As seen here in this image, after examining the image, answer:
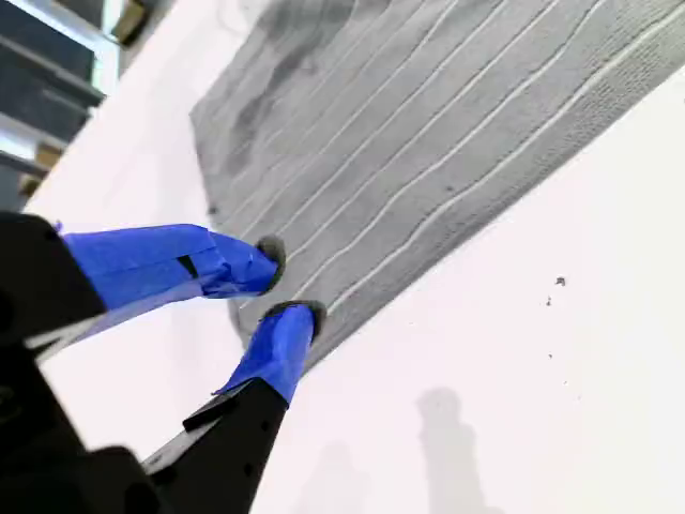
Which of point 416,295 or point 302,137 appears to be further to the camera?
point 302,137

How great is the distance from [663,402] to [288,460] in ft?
0.496

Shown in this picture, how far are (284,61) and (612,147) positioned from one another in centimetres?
23.3

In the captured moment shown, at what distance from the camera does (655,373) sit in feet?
0.479

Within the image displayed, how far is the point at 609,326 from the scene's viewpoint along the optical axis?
156 millimetres

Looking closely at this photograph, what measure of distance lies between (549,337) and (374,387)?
0.074 meters

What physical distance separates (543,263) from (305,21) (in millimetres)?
249

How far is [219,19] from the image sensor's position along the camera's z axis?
1.370 feet

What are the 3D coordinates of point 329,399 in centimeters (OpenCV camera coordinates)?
(-0.8, 6.4, 21.6)

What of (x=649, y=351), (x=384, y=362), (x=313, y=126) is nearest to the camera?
(x=649, y=351)

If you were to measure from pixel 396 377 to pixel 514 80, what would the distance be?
0.454 ft

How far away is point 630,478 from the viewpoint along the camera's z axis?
0.143 m

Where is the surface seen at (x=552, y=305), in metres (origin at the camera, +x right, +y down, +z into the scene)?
(0.071, 0.017, 0.168)

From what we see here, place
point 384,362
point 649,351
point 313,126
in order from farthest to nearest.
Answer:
point 313,126
point 384,362
point 649,351

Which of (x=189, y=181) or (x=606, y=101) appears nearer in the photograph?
(x=606, y=101)

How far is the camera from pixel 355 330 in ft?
0.734

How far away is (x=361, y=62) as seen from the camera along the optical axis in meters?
0.284

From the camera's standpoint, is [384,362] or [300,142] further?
[300,142]

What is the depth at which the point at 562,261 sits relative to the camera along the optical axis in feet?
0.558

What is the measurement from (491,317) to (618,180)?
0.064 metres

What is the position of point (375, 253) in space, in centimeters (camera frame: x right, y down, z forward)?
(1.4, -0.1, 22.9)

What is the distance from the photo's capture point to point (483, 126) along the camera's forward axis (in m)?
0.215

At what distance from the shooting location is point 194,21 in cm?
45.0
